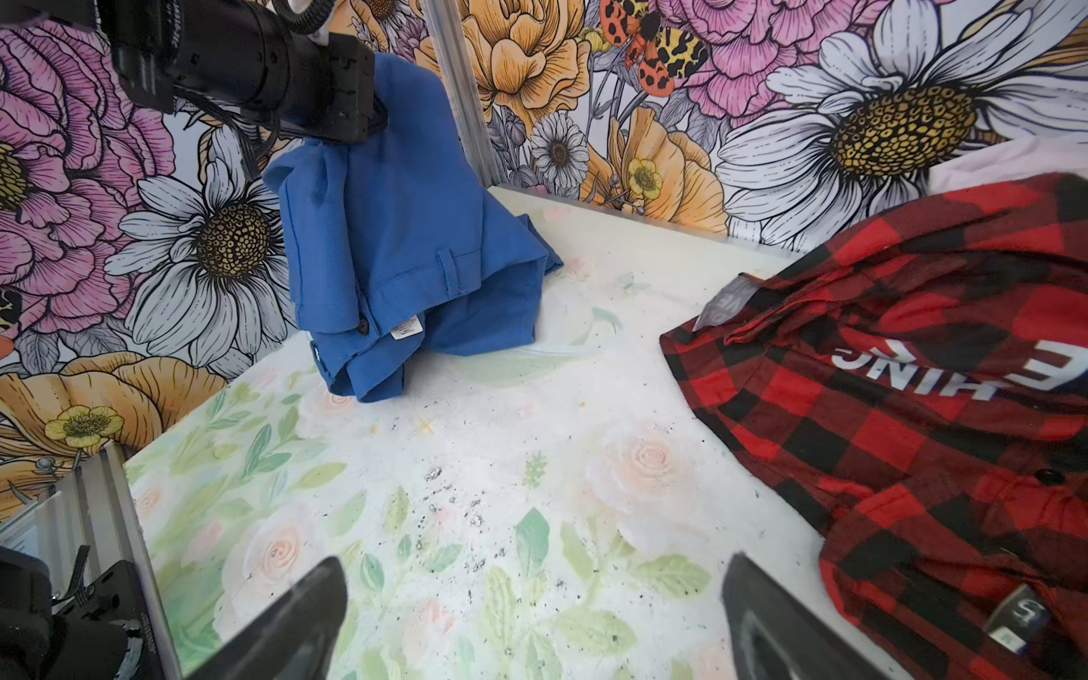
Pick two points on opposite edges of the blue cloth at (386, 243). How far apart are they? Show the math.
Actual span: about 21.8 cm
Opposite edges: (295, 305), (478, 182)
Span in the image = sqrt((478 - 295)^2 + (305 - 182)^2) = 220 px
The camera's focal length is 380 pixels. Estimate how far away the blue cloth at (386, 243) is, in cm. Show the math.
Distance = focal length * actual span / span in the image = 380 * 21.8 / 220 = 37.7 cm
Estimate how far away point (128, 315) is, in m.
0.49
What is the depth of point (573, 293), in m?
0.52
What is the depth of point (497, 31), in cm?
60.3
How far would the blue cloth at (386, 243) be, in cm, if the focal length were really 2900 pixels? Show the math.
Distance = focal length * actual span / span in the image = 2900 * 21.8 / 220 = 287.4 cm
